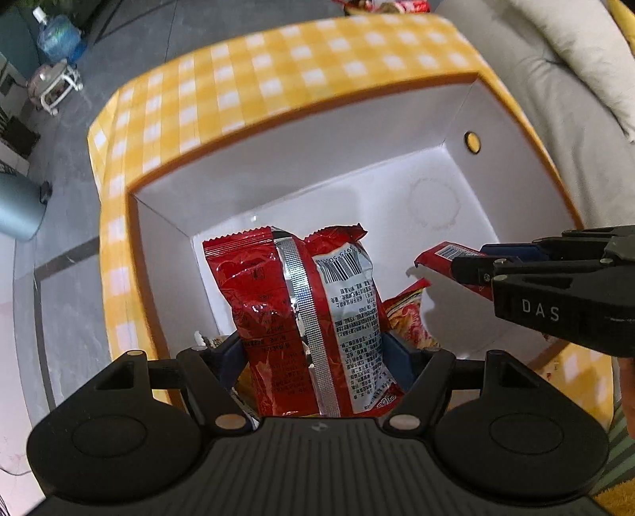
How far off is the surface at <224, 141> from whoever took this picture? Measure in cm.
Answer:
About 17.6cm
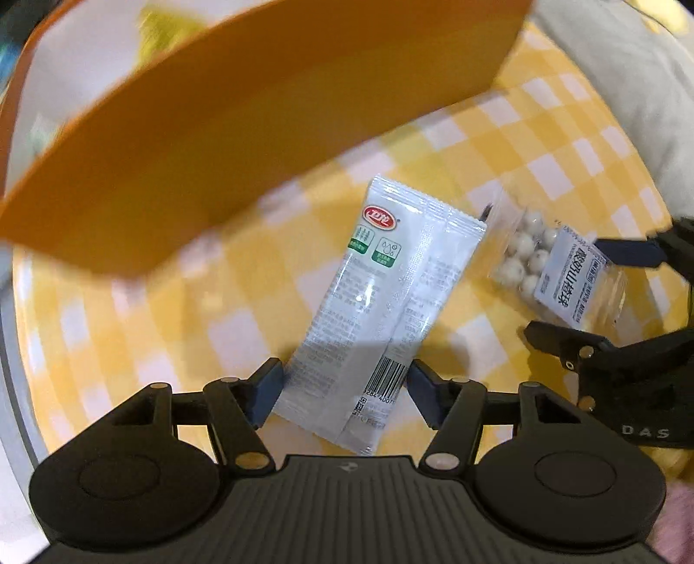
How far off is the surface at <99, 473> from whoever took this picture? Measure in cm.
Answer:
About 4.4cm
